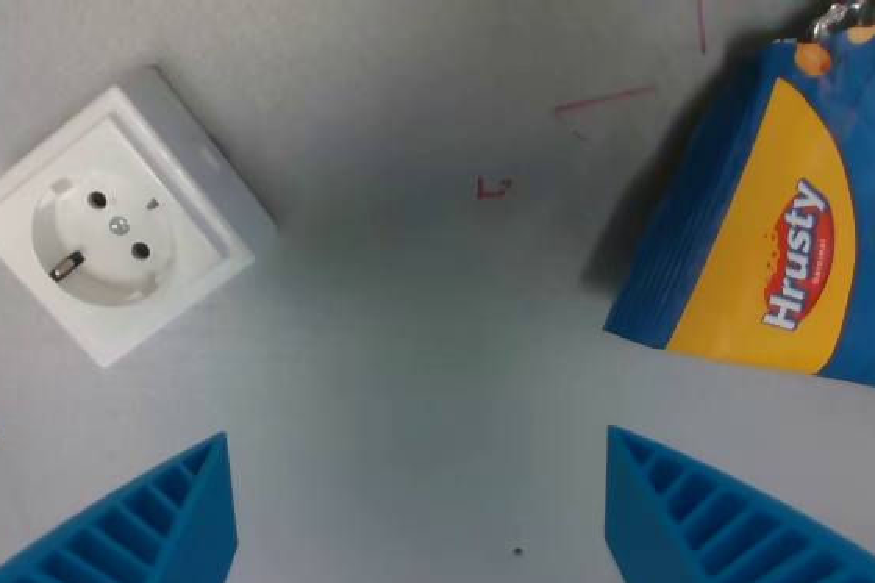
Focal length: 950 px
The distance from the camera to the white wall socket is 11.4 in.
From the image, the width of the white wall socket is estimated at 2.8 in.
